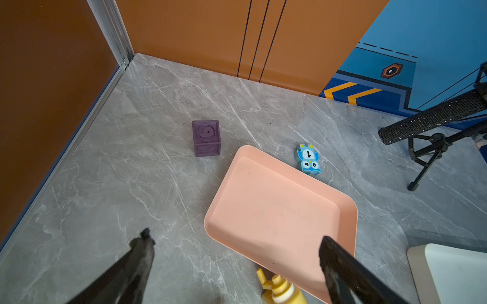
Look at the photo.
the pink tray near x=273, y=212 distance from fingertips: 0.276 m
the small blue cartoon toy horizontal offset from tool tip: right by 0.159 m
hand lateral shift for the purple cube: left by 0.068 m
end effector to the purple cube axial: 0.270 m
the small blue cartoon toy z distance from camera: 0.405 m
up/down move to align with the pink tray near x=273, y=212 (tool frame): down by 0.180 m
